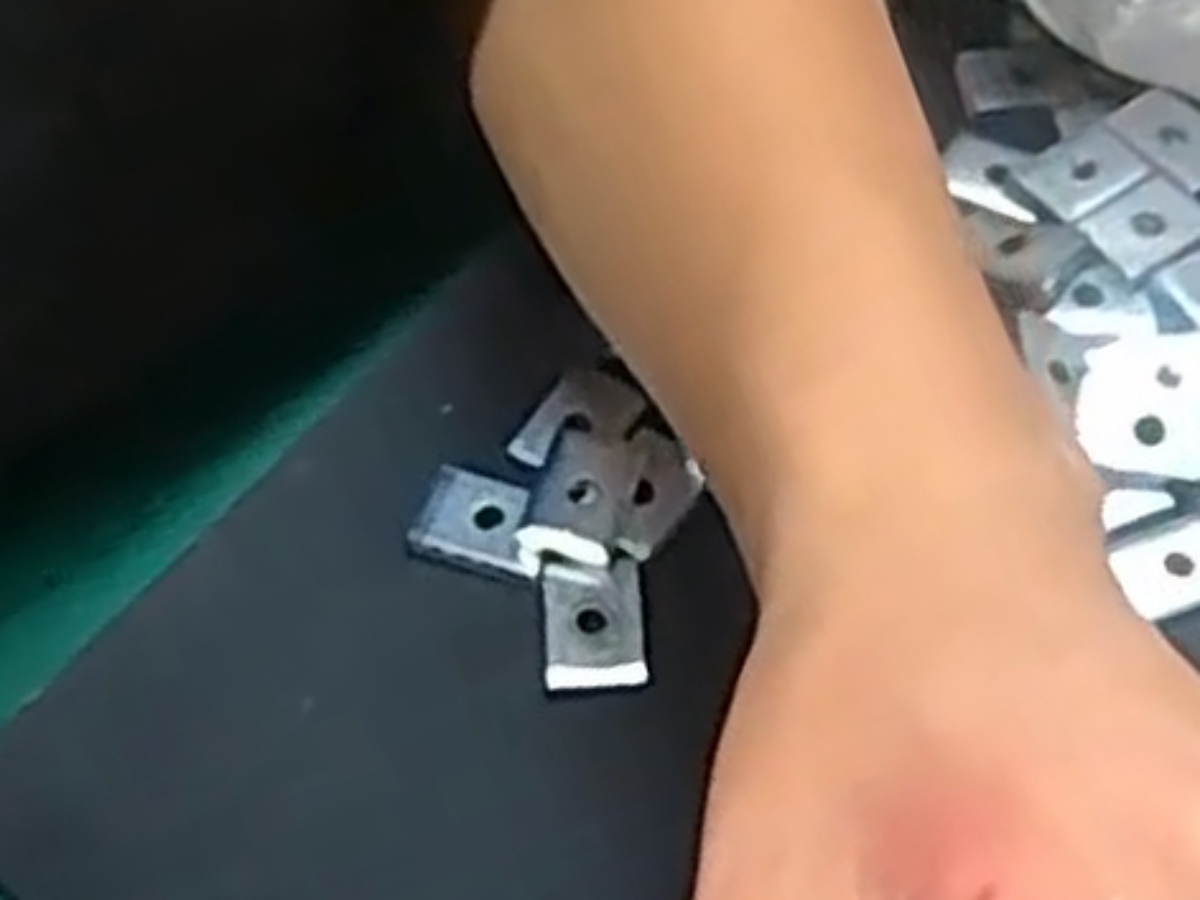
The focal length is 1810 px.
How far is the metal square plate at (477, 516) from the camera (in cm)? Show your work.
Edge pixels: (406, 536), (532, 568)
Actual span ≈ 2.6 cm
Span in the image = √((532 − 406)² + (568 − 536)²) = 130 px
Depth = focal length × actual span ÷ span in the image = 1810 × 2.6 ÷ 130 = 36.2 cm
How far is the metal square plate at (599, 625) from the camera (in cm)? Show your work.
Edge pixels: (593, 565), (592, 693)
Actual span ≈ 2.5 cm
Span in the image = √((593 − 592)² + (693 − 565)²) = 128 px
Depth = focal length × actual span ÷ span in the image = 1810 × 2.5 ÷ 128 = 35.4 cm
